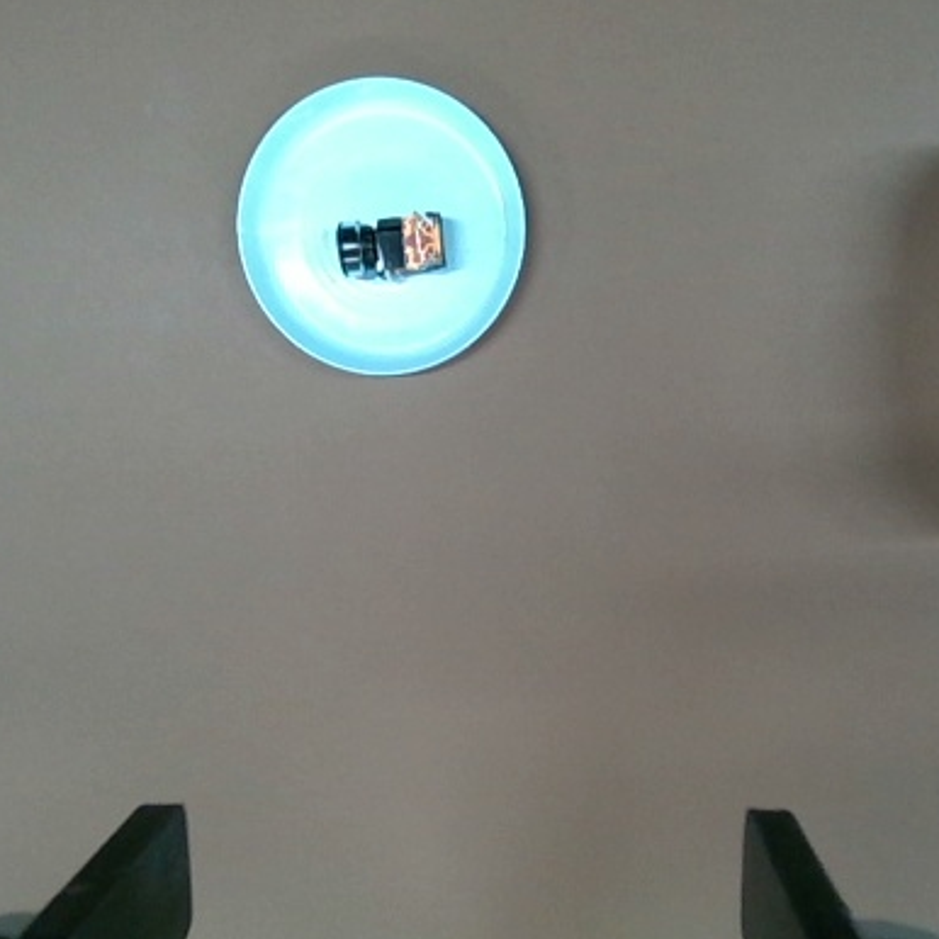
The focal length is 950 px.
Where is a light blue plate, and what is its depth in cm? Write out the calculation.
Location: (380, 147)
Edges: (380, 79), (380, 373)
Size in the image = 373 - 79 = 294 px
Physical size ≈ 18.5 cm
Distance from the camera = focal length * physical size / size in the image = 950 * 18.5 / 294 = 59.8 cm
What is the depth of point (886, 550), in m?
0.650
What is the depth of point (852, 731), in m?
0.672
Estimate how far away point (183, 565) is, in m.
0.658
